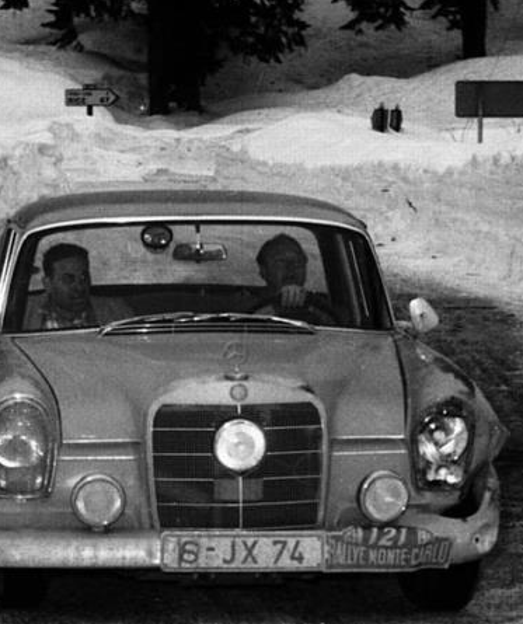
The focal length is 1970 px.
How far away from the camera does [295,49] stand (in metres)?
60.1

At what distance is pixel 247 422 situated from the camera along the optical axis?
6734 mm

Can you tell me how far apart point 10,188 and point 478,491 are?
12660mm

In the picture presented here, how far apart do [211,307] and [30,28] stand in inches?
2123

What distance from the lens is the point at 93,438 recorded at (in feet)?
22.1

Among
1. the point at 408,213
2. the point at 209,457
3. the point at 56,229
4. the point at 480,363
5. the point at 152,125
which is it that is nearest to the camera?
the point at 209,457

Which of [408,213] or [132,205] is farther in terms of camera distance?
[408,213]

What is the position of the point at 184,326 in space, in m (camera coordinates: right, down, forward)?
(-0.29, 0.05, 7.52)

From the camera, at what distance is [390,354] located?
7497 mm

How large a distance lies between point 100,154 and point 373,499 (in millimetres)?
25754

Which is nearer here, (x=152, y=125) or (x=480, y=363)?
(x=480, y=363)

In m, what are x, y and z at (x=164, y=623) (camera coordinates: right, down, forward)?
(-0.34, 1.10, 6.93)

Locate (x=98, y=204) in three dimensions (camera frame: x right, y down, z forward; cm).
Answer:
(-68, -45, 826)

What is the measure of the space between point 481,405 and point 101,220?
6.04 ft

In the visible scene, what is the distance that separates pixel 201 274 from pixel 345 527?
1898 millimetres

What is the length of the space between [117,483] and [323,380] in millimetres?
833

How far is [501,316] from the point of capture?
16527mm

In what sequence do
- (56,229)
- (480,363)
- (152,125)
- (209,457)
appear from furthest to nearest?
(152,125) > (480,363) > (56,229) > (209,457)

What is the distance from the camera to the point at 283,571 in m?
6.61

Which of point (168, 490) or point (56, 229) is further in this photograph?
point (56, 229)

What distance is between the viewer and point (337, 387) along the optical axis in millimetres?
6966

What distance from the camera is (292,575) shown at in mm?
6705

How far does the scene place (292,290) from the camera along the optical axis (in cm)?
796
